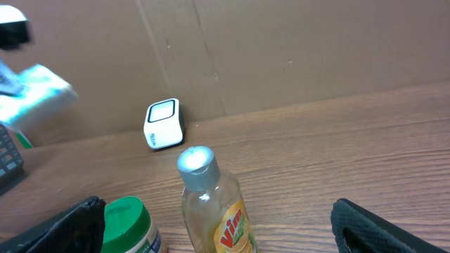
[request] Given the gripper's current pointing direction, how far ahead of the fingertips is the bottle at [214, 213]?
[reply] I'd say 6.7 cm.
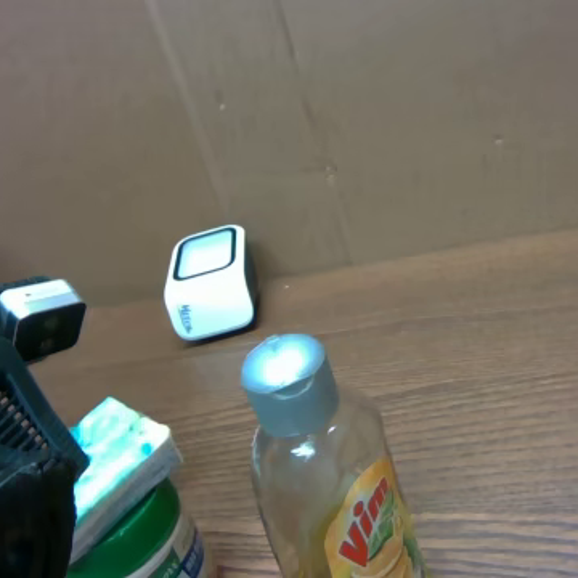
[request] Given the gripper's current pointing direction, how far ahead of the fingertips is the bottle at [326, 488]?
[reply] I'd say 6.7 cm.
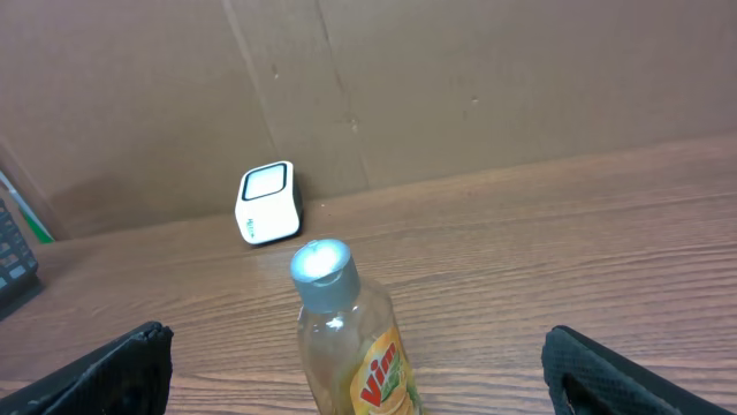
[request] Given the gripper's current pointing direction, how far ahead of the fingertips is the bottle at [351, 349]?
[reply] I'd say 6.8 cm.
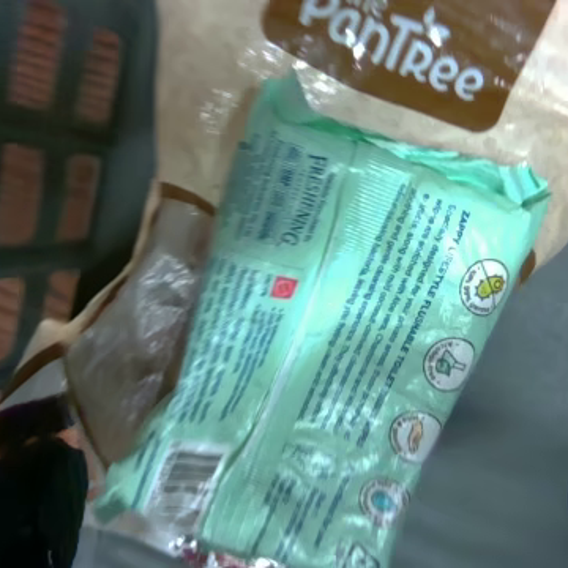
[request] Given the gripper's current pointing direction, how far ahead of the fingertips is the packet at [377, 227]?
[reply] I'd say 3.3 cm.
